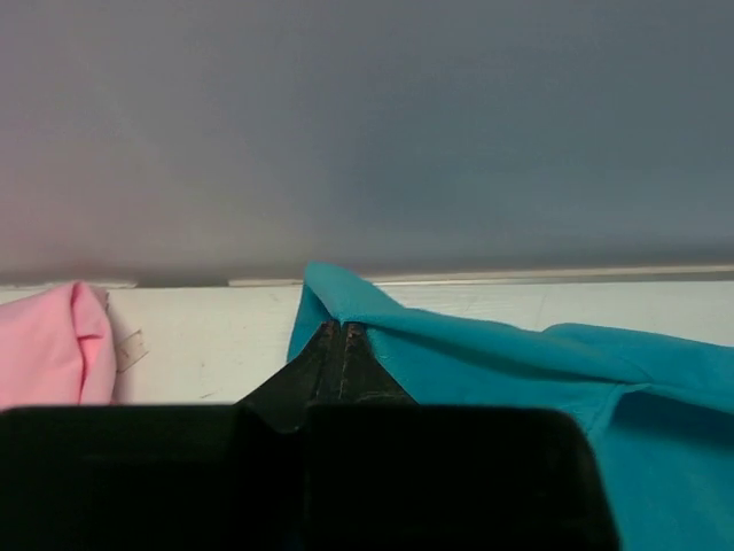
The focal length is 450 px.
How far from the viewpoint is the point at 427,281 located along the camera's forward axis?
0.340m

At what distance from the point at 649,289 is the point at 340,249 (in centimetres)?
23.0

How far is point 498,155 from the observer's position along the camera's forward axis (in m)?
0.232

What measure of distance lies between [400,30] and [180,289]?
25.2 cm

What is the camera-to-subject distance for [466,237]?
0.302 m

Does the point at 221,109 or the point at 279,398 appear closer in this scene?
the point at 279,398

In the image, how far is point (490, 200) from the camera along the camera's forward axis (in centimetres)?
26.6

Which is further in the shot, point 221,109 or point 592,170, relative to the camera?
point 592,170

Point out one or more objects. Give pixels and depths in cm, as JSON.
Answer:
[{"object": "teal t-shirt", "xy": [516, 356], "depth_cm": 23.8}]

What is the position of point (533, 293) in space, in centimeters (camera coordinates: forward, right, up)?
(33.2, 13.0, -1.0)

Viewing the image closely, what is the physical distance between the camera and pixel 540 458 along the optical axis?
0.032 m

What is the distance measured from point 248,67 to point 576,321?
269 millimetres

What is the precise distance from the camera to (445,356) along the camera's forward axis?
232 mm

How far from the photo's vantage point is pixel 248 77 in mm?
188

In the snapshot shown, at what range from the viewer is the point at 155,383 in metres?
0.310

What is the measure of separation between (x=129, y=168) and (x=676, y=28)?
25.5 cm

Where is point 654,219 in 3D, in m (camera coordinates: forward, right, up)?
(0.286, 0.190, 0.039)

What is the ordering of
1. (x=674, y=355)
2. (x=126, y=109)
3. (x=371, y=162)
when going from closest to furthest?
(x=126, y=109)
(x=371, y=162)
(x=674, y=355)
